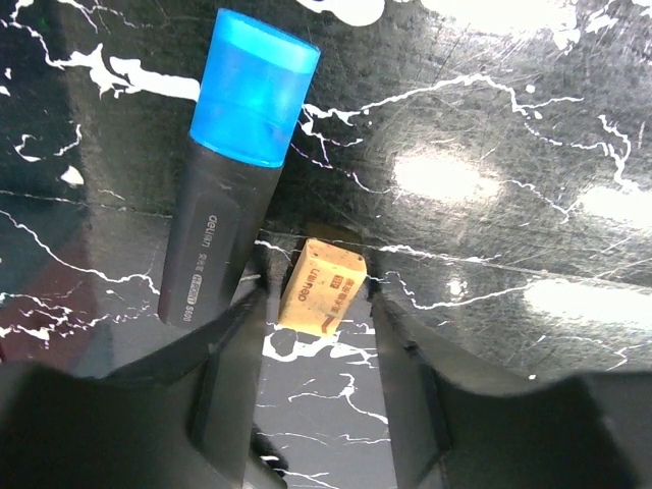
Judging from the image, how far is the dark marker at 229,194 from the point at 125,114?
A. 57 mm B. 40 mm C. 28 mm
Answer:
B
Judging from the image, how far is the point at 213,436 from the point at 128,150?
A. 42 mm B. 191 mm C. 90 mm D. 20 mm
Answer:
C
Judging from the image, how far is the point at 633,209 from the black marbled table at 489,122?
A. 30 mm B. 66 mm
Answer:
B
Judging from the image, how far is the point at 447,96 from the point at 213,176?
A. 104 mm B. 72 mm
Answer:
B
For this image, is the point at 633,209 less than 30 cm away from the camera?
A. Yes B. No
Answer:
A
